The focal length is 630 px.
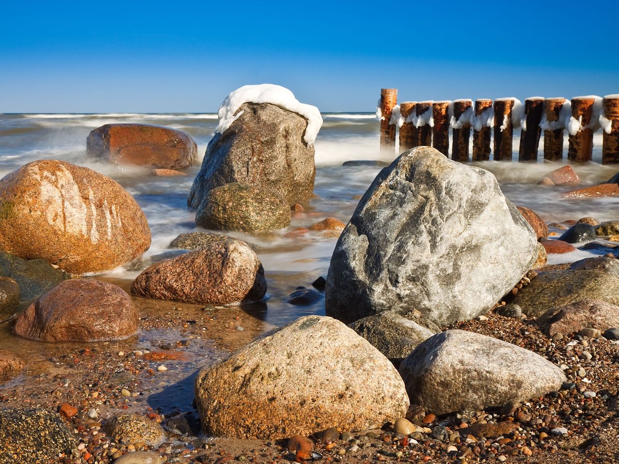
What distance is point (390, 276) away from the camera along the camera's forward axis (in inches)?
177

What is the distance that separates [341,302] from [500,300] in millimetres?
1356

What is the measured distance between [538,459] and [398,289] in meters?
1.91

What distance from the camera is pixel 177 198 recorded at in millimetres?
11617

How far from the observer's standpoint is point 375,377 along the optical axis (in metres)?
3.22

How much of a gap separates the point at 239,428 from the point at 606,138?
1193 cm

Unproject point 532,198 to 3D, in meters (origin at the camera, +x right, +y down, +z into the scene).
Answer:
(4.13, -0.61, 11.59)

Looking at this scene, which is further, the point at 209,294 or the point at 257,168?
the point at 257,168

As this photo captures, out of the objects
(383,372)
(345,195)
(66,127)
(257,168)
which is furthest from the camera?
(66,127)

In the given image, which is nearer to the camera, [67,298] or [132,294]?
[67,298]

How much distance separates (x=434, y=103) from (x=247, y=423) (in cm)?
1291

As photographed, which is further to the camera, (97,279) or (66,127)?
(66,127)

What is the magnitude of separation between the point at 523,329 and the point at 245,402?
216 centimetres

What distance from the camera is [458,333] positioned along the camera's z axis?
3529mm

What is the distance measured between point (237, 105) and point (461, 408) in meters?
7.51

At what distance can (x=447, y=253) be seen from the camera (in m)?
4.52

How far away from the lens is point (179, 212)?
33.5 ft

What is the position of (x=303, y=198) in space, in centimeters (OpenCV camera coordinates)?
(-9, -57, 1069)

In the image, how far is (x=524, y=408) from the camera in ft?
10.4

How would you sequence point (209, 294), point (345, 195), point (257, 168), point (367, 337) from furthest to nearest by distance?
point (345, 195) > point (257, 168) > point (209, 294) > point (367, 337)

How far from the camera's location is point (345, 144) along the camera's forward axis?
79.5 feet

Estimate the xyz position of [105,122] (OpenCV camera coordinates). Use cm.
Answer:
(-1165, -629, 3581)

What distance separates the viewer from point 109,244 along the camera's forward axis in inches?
247
